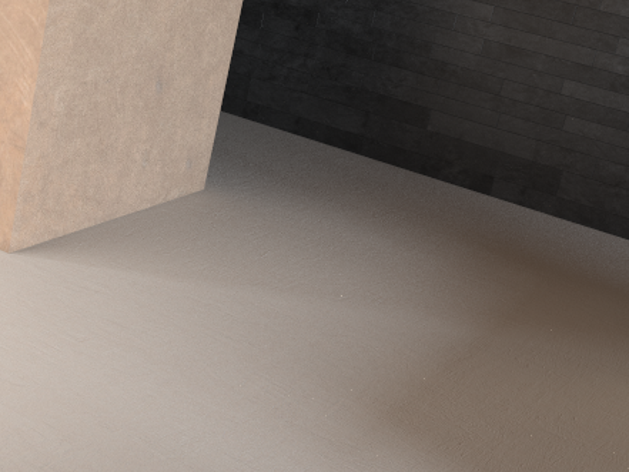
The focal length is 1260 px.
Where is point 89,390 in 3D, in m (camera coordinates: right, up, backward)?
(-0.65, -0.44, -3.60)

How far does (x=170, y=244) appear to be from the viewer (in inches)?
193

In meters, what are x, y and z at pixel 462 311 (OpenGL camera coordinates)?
(0.56, -0.29, -4.94)

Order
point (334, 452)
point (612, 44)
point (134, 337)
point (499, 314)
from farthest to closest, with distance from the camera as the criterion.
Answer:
point (612, 44), point (499, 314), point (134, 337), point (334, 452)

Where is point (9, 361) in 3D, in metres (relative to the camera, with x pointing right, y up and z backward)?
(-0.89, -0.37, -3.65)

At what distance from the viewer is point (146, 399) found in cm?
363

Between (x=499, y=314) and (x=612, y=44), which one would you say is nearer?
(x=499, y=314)

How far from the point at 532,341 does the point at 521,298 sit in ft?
1.50

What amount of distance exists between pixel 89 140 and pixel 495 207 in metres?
2.54

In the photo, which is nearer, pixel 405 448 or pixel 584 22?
pixel 405 448

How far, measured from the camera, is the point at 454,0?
656cm

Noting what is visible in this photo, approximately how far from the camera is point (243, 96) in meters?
7.14

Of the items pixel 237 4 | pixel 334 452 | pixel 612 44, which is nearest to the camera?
pixel 334 452

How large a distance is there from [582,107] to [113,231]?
2671 mm

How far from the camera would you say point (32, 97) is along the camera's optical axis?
168 inches

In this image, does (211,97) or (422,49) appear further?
(422,49)

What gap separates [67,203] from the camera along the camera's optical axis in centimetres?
469

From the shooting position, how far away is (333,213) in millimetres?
5791

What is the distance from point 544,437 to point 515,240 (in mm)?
2094

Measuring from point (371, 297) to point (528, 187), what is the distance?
2.01 m

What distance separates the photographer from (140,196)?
5182 millimetres

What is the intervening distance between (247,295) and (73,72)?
3.34 ft

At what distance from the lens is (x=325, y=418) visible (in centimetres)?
380
